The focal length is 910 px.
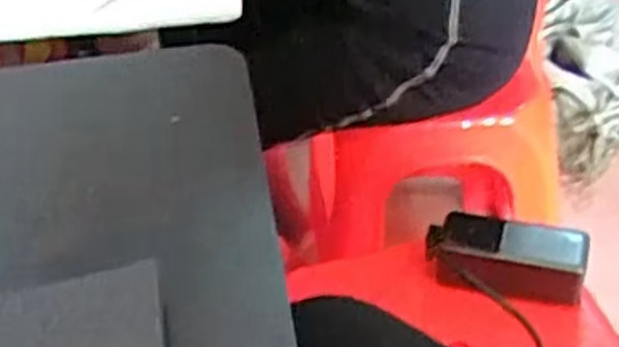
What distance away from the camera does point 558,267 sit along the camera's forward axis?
781 millimetres

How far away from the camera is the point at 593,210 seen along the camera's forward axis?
1.645 meters

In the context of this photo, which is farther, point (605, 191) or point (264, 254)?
point (605, 191)

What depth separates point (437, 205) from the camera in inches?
65.14

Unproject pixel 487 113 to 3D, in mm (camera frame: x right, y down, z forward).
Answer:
(209, -70, 1059)

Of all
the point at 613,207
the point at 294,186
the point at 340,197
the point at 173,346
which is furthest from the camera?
the point at 613,207

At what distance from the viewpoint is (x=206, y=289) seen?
453 mm

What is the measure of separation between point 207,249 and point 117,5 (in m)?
0.292

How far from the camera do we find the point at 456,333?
780 mm

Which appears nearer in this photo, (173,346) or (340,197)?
(173,346)

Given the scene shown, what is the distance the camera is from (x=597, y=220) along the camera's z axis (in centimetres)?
164.6

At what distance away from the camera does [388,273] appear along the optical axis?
0.826 m

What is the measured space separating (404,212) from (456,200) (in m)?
0.106

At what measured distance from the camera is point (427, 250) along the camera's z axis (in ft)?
2.682

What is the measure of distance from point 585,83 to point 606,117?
0.261ft

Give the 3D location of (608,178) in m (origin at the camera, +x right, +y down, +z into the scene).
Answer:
(0.563, 0.009, 1.687)

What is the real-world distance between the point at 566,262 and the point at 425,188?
83.6 centimetres

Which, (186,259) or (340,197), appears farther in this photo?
(340,197)

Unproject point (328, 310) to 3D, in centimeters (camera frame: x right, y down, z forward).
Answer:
(1.2, 8.6, 56.7)

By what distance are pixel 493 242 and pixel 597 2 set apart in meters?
1.213

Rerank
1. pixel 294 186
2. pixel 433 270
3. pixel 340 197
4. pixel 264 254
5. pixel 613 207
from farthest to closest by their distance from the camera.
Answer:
pixel 613 207 > pixel 294 186 > pixel 340 197 > pixel 433 270 > pixel 264 254

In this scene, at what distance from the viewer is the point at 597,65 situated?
1.792 metres

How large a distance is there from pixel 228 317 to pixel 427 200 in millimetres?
1214
